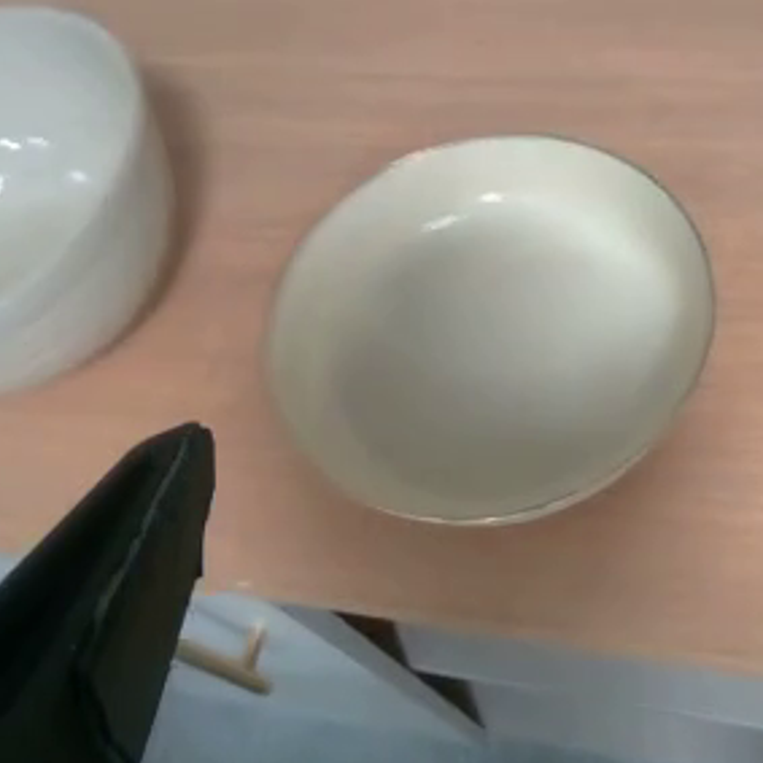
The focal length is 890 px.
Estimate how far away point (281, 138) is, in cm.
36.0
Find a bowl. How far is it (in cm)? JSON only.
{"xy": [486, 346], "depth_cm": 30.2}
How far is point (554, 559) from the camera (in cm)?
26.3
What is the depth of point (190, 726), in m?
1.08
